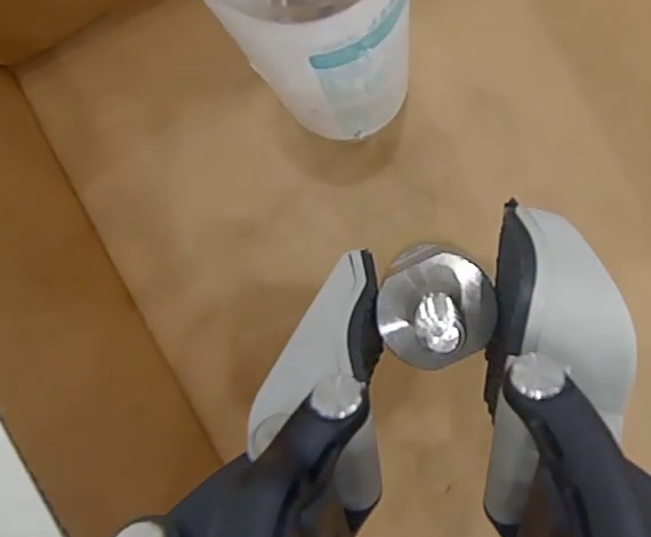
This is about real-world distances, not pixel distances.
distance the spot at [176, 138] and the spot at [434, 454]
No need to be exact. approximately 13 centimeters
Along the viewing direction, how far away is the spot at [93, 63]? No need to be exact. approximately 19 centimeters
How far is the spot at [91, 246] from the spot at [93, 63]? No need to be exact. approximately 6 centimeters
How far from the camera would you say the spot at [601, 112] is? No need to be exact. approximately 16 centimeters
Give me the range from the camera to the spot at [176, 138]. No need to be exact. approximately 18 centimeters
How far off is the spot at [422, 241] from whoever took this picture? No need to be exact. approximately 17 centimeters
